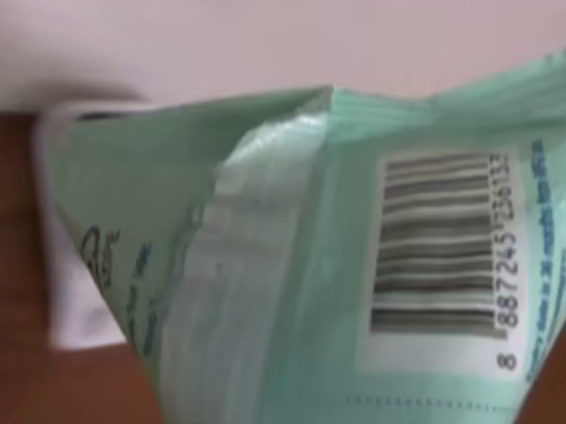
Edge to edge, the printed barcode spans 1.5 cm.
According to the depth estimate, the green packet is 7.5 cm from the camera.
